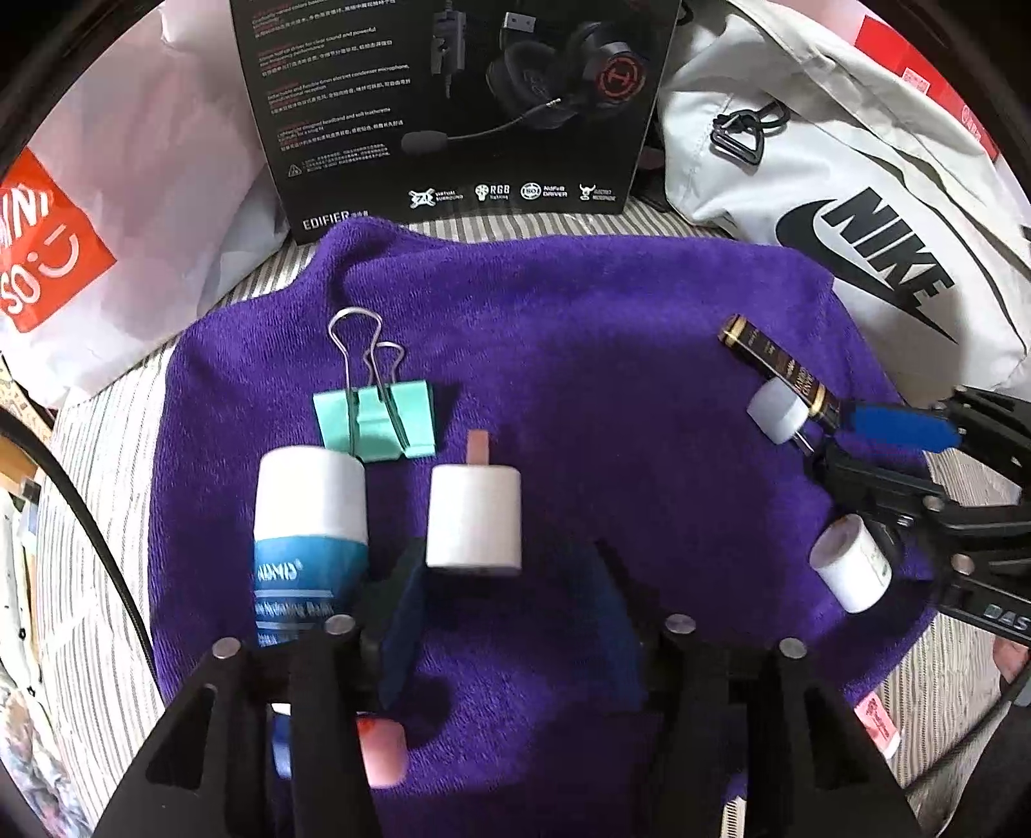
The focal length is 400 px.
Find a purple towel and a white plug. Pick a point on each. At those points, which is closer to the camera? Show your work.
Purple towel: at (580, 336), depth ≈ 16.8 cm
White plug: at (474, 516), depth ≈ 10.7 cm
Comparison: 10.7 < 16.8
Answer: white plug
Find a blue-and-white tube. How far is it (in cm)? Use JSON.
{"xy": [310, 523], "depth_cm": 9.6}
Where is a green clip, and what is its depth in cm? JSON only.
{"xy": [374, 419], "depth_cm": 13.0}
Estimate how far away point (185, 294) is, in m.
0.146
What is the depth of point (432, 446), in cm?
13.7
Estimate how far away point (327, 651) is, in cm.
6.4
